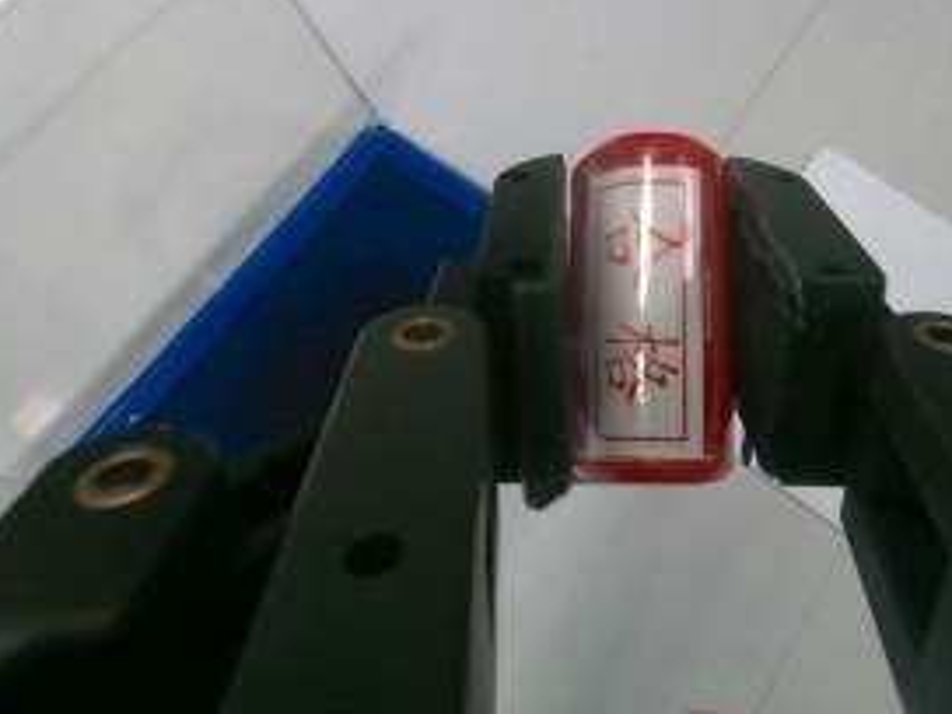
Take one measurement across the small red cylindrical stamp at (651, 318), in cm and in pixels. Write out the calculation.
Real span ≈ 4.7 cm
Edge pixels: (651, 134), (651, 481)
Span in the image = 481 - 134 = 347 px
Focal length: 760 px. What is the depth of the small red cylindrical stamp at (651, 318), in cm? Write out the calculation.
Depth = focal length · real span / span in the image = 760 · 4.7 / 347 = 10.3 cm
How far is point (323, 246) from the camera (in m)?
0.216
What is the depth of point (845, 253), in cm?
8.7
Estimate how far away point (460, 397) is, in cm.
7.0
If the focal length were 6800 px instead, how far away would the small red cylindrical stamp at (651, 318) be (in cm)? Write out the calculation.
Depth = focal length · real span / span in the image = 6800 · 4.7 / 347 = 92.1 cm
